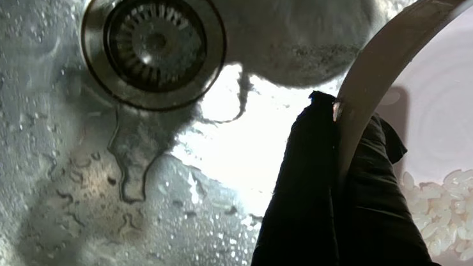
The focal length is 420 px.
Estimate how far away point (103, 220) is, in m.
0.388
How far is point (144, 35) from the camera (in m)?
0.354
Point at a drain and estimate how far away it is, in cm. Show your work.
Pixel: (153, 34)
Edge pixels: (81, 40), (224, 40)
Size in pixels = 224 - 81 = 143 px
Real size ≈ 11.9 cm
Distance from the camera = focal length · real size / size in pixels = 420 · 11.9 / 143 = 35.0 cm
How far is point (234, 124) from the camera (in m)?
0.387
